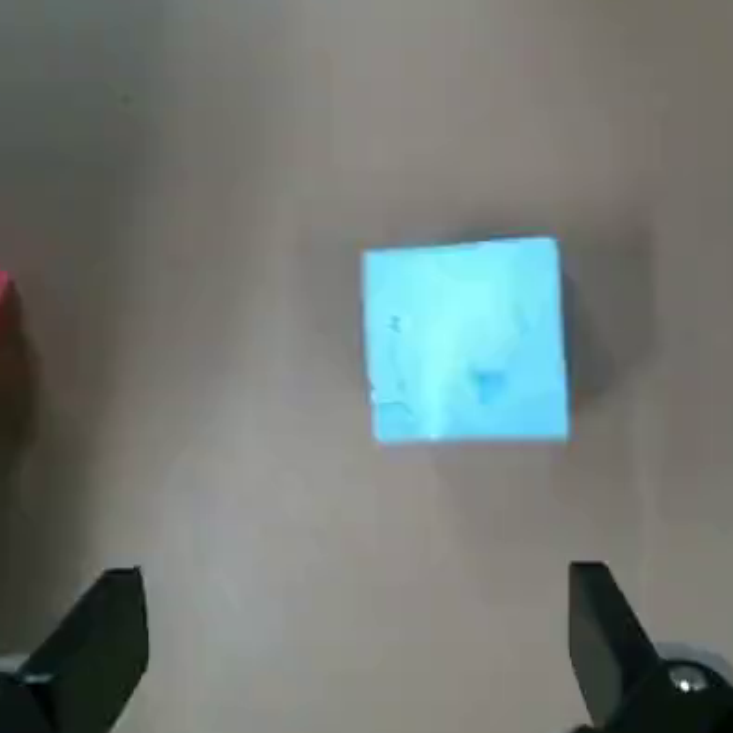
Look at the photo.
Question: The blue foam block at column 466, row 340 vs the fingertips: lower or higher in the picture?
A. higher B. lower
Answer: A

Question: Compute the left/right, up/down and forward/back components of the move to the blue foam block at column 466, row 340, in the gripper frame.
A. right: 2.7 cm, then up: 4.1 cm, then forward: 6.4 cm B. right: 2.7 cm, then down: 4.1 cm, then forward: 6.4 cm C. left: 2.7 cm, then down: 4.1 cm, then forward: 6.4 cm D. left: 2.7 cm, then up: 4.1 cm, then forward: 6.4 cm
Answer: A

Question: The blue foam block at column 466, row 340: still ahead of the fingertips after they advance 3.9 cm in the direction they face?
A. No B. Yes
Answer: B

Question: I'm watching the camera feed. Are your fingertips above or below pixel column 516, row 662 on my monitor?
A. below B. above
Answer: B

